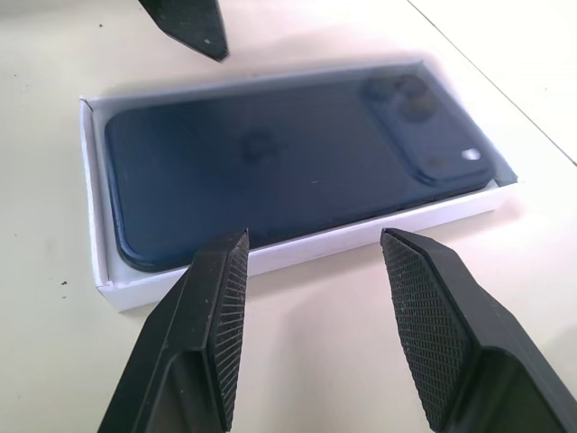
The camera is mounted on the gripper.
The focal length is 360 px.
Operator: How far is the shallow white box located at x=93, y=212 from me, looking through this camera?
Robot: From where the picture was taken, the shallow white box located at x=93, y=212 is about 135 millimetres away.
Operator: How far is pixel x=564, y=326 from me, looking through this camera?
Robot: From where the picture was taken, pixel x=564, y=326 is about 154 millimetres away.
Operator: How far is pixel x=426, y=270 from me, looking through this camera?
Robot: From where the picture was taken, pixel x=426, y=270 is about 71 millimetres away.
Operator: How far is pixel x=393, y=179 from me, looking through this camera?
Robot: From where the picture was taken, pixel x=393, y=179 is about 163 millimetres away.
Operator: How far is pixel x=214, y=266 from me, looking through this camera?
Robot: From where the picture was taken, pixel x=214, y=266 is about 73 millimetres away.
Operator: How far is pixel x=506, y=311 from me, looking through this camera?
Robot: From where the picture was taken, pixel x=506, y=311 is about 62 millimetres away.
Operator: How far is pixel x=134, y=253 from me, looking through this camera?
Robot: The camera's distance to pixel x=134, y=253 comes out to 127 millimetres.
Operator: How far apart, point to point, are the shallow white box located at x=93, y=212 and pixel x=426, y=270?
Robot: The actual distance between the shallow white box located at x=93, y=212 and pixel x=426, y=270 is close to 120 millimetres.
